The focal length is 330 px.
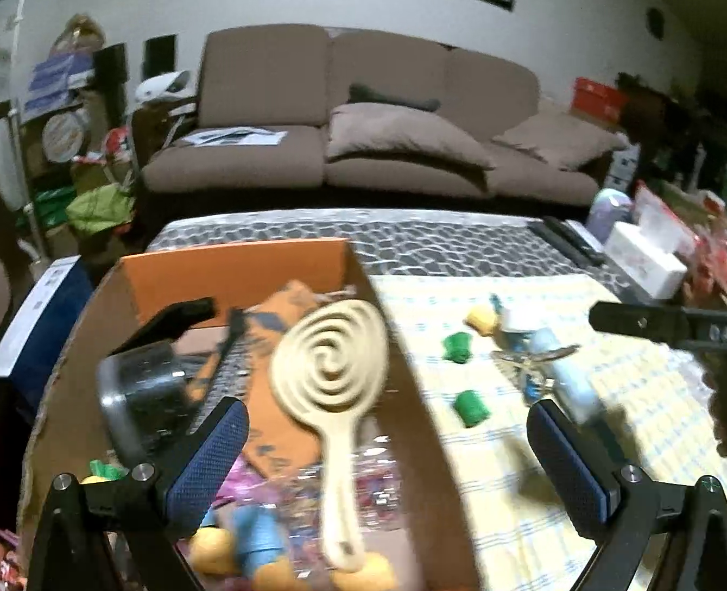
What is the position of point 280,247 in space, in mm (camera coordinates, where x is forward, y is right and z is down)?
(295, -75, -43)

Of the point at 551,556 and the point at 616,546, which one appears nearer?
the point at 616,546

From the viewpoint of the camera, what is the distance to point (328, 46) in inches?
47.15

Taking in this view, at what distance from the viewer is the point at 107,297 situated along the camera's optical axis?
231mm

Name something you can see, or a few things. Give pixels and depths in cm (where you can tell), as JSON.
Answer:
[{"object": "black jar", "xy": [140, 395], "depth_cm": 17.0}, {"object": "cream spiral hairbrush", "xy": [336, 384], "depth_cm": 20.2}, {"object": "white tissue box", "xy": [643, 259], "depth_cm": 44.7}, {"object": "brown sofa", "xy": [368, 134], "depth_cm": 89.7}, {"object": "blue box", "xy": [37, 324]}, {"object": "orange box", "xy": [238, 272], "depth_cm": 29.6}]

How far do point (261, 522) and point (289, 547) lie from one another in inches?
0.87

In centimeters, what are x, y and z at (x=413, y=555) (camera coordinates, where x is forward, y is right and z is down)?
(16.9, 3.0, 17.0)

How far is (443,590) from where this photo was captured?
0.131 m

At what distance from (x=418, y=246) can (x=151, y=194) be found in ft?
2.935

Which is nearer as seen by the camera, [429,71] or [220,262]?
[220,262]

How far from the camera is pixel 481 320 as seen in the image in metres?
0.351

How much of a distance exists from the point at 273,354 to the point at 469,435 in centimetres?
17.0

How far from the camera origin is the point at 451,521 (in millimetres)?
135

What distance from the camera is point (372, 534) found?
178 mm

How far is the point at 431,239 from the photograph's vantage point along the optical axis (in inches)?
20.73

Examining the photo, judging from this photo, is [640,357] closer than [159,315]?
No

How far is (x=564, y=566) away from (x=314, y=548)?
0.604ft

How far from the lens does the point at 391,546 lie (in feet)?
0.569
